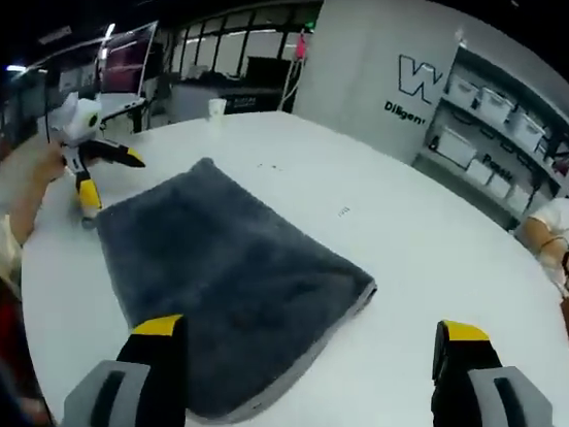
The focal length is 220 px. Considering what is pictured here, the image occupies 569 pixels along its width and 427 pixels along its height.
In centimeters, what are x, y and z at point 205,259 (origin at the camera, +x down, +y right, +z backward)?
(5.3, -9.4, -24.2)

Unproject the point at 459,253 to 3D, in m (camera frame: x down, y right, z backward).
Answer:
(0.087, 0.394, -0.373)

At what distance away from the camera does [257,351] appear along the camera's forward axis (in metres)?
0.17

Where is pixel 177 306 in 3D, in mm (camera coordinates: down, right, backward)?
(93, -111, -190)

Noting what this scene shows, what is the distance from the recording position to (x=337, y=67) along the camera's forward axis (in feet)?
6.82

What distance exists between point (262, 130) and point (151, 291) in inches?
26.27

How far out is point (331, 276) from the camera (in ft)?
0.79

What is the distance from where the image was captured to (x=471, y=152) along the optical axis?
139.9 cm

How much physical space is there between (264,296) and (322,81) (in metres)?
2.66

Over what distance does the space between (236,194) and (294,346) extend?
0.750ft

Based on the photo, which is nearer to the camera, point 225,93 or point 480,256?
point 480,256

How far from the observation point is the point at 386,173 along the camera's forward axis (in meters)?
0.64

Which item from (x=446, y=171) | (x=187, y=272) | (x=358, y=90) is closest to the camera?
(x=187, y=272)

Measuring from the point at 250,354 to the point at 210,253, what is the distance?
128 mm

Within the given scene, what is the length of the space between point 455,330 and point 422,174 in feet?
2.83

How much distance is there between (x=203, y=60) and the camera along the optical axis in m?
3.81

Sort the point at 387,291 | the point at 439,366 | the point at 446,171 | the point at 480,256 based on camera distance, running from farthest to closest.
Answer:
1. the point at 446,171
2. the point at 480,256
3. the point at 387,291
4. the point at 439,366

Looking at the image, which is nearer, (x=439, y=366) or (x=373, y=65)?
(x=439, y=366)

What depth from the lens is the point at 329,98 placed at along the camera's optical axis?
90.83 inches

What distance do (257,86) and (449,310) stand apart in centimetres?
261.9

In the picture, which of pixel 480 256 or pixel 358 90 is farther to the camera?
pixel 358 90

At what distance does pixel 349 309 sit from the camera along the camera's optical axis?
0.686ft

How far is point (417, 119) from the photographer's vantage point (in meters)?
1.91
